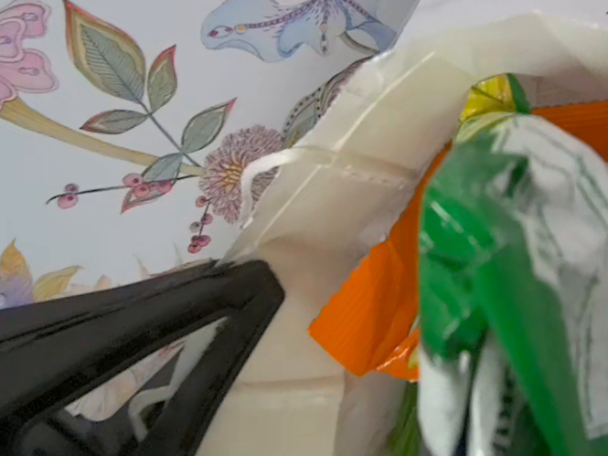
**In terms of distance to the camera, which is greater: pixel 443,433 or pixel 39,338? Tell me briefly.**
Pixel 39,338 is the farther one.

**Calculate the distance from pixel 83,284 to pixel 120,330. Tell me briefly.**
Around 17.5 in, point to point.

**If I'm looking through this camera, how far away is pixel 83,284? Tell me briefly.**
Roughly 23.3 in from the viewpoint.

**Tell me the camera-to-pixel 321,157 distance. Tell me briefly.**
Approximately 6.8 in.

